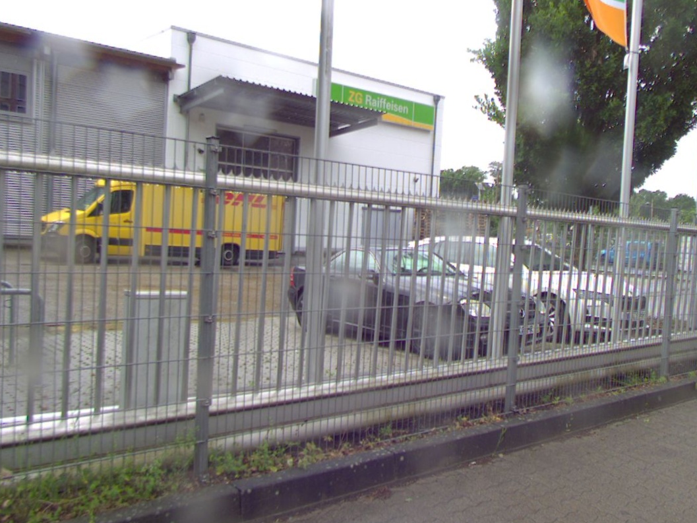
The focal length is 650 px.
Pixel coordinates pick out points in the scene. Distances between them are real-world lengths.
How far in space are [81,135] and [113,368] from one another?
18.4m

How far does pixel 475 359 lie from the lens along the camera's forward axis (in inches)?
260

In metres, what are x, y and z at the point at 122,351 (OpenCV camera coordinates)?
(-2.50, 0.96, 7.32)

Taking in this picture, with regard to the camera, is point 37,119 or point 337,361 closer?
point 337,361

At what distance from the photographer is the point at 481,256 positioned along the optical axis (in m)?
4.42

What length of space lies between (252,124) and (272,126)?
100 centimetres

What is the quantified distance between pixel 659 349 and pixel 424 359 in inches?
96.7

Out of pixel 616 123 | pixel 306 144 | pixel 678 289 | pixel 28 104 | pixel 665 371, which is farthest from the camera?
pixel 306 144

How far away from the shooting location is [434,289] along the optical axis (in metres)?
4.45

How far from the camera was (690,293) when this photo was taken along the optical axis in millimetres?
7016

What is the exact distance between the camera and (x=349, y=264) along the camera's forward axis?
3.76 metres

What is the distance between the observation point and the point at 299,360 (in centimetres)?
710

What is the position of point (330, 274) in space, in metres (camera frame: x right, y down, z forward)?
(-0.10, 0.07, 3.77)

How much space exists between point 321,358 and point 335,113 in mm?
3611

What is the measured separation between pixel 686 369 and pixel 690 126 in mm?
5868

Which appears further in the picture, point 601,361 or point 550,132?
point 550,132

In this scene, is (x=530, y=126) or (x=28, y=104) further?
(x=28, y=104)

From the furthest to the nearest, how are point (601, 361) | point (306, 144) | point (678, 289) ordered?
point (306, 144) → point (678, 289) → point (601, 361)

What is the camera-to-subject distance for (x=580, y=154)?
12.4 metres

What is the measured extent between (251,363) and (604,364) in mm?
3483

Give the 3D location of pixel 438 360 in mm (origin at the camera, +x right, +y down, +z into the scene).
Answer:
(993, 1050, 7203)

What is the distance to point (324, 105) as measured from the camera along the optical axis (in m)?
4.17

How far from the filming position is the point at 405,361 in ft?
23.5
